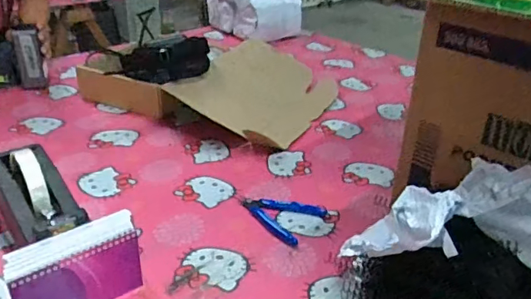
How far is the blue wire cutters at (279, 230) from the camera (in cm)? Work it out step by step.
Edges: (242, 201), (325, 217)
Real size ≈ 11.8 cm
Size in the image = √((325 − 242)² + (217 − 201)²) = 85 px
Focal length ≈ 500 px
Depth = focal length × real size / size in the image = 500 × 11.8 / 85 = 69.4 cm
